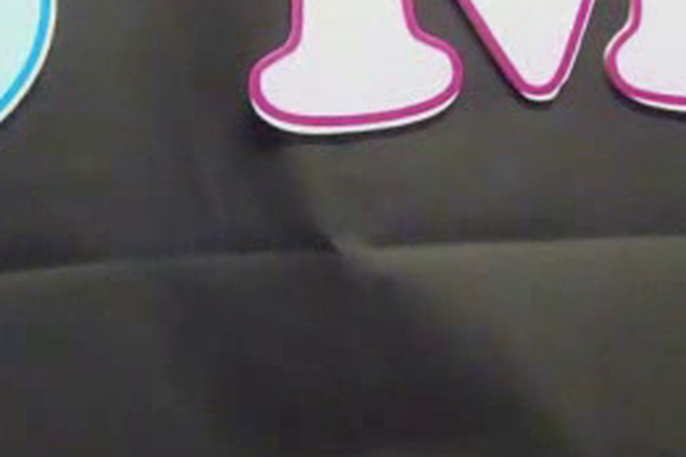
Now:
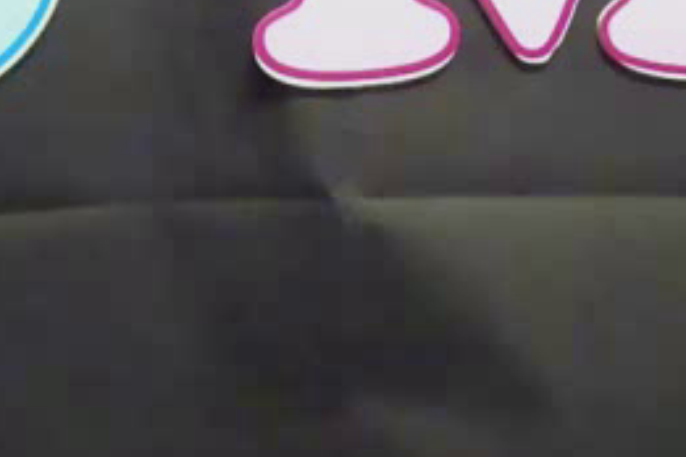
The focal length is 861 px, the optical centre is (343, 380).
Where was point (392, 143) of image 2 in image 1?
[397, 189]
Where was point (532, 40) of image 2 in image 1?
[537, 76]
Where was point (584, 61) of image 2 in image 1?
[593, 96]
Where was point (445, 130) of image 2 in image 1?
[451, 173]
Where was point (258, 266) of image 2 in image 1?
[263, 318]
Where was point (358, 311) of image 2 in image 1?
[367, 362]
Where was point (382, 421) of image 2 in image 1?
out of view
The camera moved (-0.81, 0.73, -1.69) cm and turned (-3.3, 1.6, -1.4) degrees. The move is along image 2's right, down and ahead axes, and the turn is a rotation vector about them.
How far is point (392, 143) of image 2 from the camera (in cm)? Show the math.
In image 1: (397, 189)
Lens distortion: too large to triangulate
Estimated depth ≈ 48.7 cm
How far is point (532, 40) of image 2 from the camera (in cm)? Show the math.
In image 1: (537, 76)
Lens distortion: too large to triangulate
Estimated depth ≈ 47.1 cm
